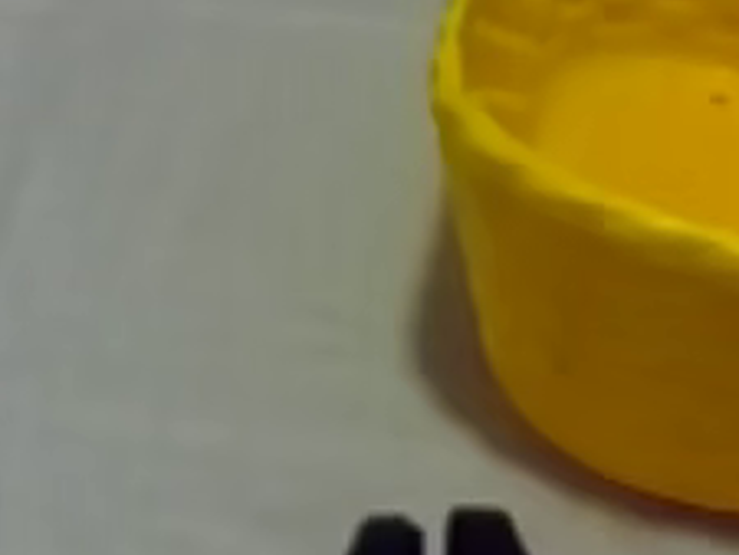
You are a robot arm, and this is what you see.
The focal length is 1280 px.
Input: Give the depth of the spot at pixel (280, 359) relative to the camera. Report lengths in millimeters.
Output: The spot at pixel (280, 359) sits about 337 mm away.
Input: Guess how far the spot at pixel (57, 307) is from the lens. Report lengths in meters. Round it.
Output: Looks like 0.34 m.
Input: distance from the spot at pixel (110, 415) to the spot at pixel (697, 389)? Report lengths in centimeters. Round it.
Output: I'd say 15 cm.
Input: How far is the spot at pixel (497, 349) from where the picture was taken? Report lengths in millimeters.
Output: 308 mm or so.
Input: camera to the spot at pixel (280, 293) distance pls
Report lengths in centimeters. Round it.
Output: It's 35 cm away.
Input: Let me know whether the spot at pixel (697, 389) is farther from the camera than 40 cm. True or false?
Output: false
